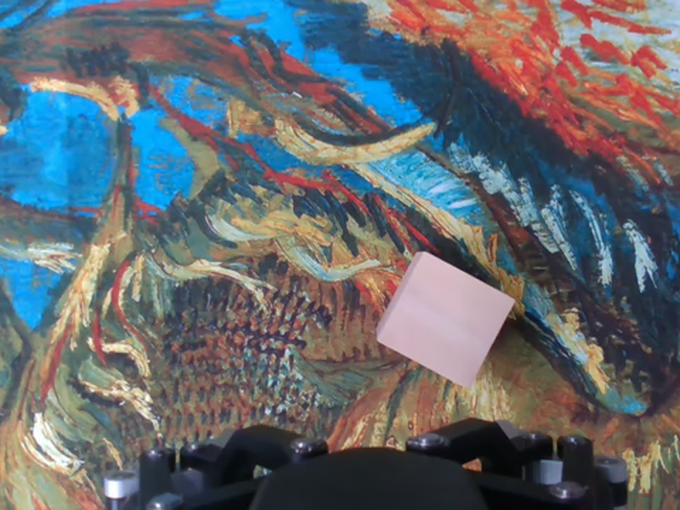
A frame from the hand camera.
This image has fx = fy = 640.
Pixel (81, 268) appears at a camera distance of 425 millimetres.
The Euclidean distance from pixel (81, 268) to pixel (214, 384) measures 114 millimetres.
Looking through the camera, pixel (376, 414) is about 418 millimetres away.
